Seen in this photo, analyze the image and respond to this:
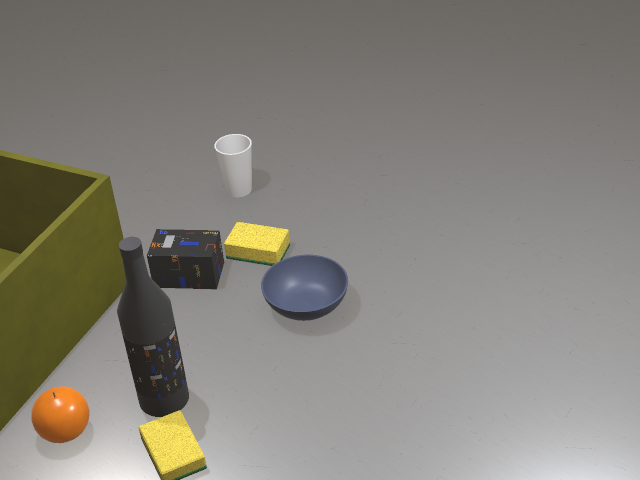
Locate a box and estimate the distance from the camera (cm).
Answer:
(186, 258), 179.1 cm

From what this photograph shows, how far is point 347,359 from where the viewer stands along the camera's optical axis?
66.11 inches

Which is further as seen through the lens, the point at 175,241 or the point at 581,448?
the point at 175,241

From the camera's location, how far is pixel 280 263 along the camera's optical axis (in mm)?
1798

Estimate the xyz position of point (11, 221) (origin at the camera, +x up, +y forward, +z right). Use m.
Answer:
(0.032, 1.886, -0.537)

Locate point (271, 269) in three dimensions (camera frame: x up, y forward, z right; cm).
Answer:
(-4.9, 178.6, -8.0)

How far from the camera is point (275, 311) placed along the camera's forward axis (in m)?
1.776

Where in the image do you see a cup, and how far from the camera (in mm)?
(235,163), 1973 mm

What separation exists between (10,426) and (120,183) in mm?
619

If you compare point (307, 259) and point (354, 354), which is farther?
point (307, 259)

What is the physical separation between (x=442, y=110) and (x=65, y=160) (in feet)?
2.526

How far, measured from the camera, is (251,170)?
6.619 feet

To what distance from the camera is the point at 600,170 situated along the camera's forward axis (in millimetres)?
2025

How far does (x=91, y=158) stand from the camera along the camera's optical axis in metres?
2.165

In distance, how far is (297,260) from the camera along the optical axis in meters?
1.808

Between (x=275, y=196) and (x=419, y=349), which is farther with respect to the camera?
(x=275, y=196)

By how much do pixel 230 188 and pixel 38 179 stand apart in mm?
378

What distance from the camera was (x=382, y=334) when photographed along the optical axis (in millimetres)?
1718

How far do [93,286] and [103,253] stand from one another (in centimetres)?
5.6
